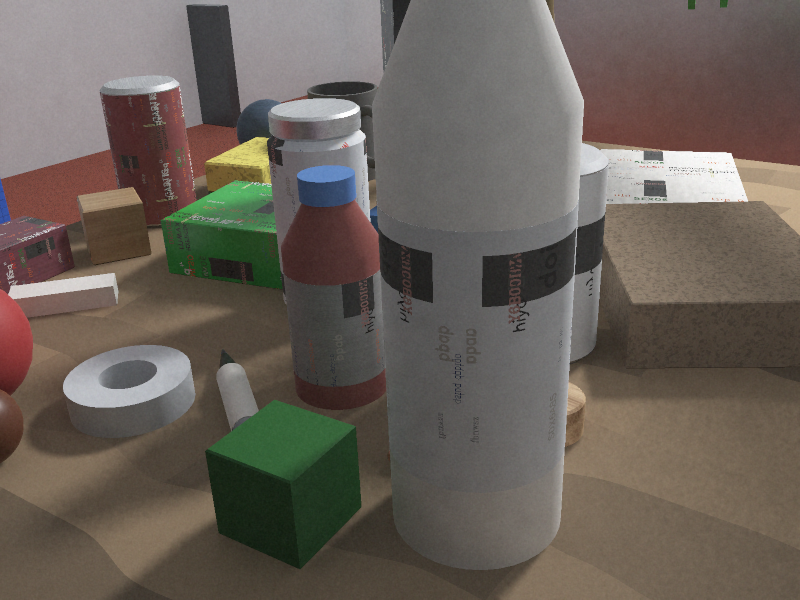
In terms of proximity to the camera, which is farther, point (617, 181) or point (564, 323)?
point (617, 181)

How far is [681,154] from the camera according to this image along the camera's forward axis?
81.4 cm

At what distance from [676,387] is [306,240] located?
22.2cm

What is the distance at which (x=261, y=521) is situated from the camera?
0.353 meters

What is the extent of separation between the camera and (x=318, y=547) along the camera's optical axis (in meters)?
0.361

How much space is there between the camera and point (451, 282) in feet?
0.967

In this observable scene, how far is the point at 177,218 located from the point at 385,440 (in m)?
0.285

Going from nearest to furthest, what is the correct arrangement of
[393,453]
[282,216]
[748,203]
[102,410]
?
[393,453] < [102,410] < [282,216] < [748,203]

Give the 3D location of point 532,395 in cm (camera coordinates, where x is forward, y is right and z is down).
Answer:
(31.8, 5.0, 3.6)

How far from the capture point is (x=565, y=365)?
1.083ft

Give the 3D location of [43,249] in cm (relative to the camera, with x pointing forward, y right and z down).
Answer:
(63.6, -27.0, -3.8)

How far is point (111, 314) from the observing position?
1.920 ft

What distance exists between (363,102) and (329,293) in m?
0.420

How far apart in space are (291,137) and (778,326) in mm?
305

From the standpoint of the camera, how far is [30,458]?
433 mm

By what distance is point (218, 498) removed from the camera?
364 mm

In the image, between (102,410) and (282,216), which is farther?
(282,216)
